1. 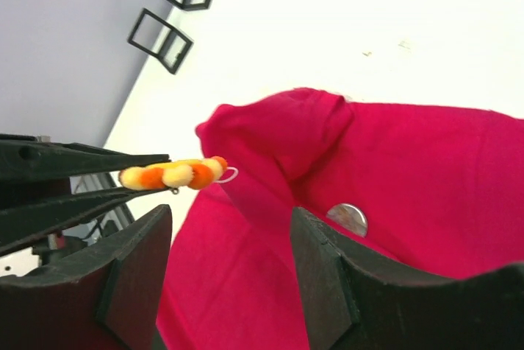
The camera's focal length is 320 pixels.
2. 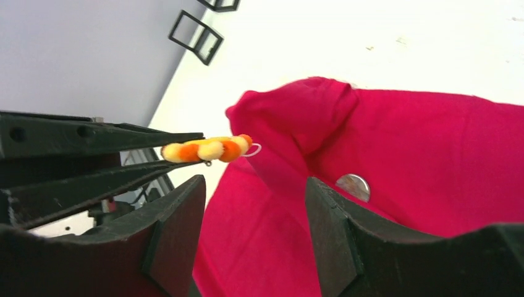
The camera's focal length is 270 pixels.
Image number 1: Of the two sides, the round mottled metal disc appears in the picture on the right.
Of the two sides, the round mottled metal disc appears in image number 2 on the right.
